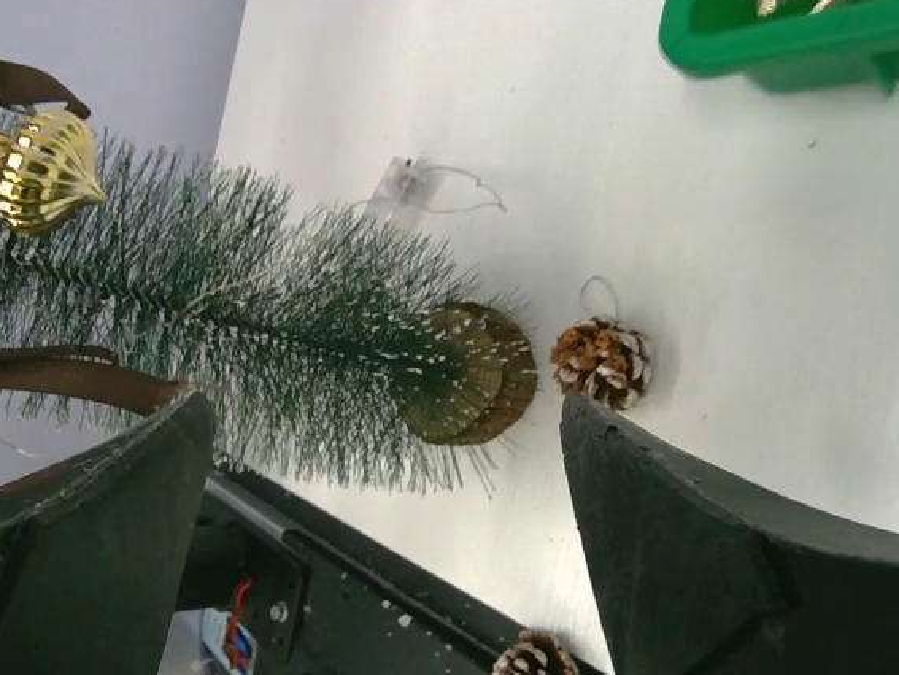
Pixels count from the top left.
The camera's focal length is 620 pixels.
<question>Can you confirm the jaws are lined up with the pinecone located at x=599, y=358 to within 5 centimeters?</question>
<answer>No</answer>
<question>Quick check: fingertips to the pinecone located at x=599, y=358, along the approach axis, how far? I need it in cm.</question>
<answer>7.4 centimeters</answer>
